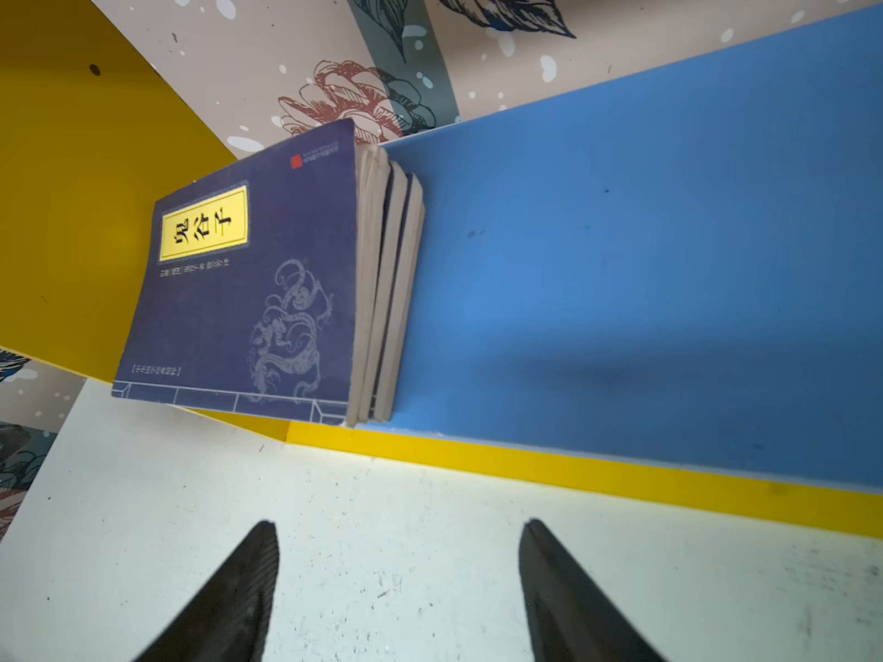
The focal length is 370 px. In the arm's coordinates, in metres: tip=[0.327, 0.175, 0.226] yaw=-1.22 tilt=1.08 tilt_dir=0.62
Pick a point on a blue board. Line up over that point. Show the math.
Blue board: at (671, 299)
Where the gripper would land: (472, 548)
Error right in the picture ≈ 0.095 m
Error up in the picture ≈ 0.081 m
Picture right, in the arm's axes = (cos(yaw), sin(yaw)) = (cos(-1.22), sin(-1.22)) = (0.344, -0.939)
Picture up, in the arm's axes = (-sin(yaw), cos(yaw)) = (0.939, 0.344)
Move = error right * picture right + error up * picture up = 0.095 * (0.344, -0.939) + 0.081 * (0.939, 0.344) = (0.109, -0.061) m
Goal = tip + move = (0.327, 0.175) + (0.109, -0.061) = (0.436, 0.114) m
Distance to move = sqrt(0.109^2 + (-0.061)^2) = 0.125 m
Lined up before the move (within 0.02 m)? 0.125 >= 0.02, so no
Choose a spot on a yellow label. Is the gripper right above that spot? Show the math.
Yellow label: at (207, 226)
Where the gripper would land: (472, 548)
Error right in the picture ≈ -0.128 m
Error up in the picture ≈ 0.163 m
Picture right, in the arm's axes = (cos(yaw), sin(yaw)) = (cos(-1.22), sin(-1.22)) = (0.344, -0.939)
Picture up, in the arm's axes = (-sin(yaw), cos(yaw)) = (0.939, 0.344)
Move = error right * picture right + error up * picture up = -0.128 * (0.344, -0.939) + 0.163 * (0.939, 0.344) = (0.109, 0.176) m
Goal = tip + move = (0.327, 0.175) + (0.109, 0.176) = (0.436, 0.351) m
Distance to move = sqrt(0.109^2 + 0.176^2) = 0.207 m
Lined up (within 0.02 m)? 0.207 >= 0.02, so no
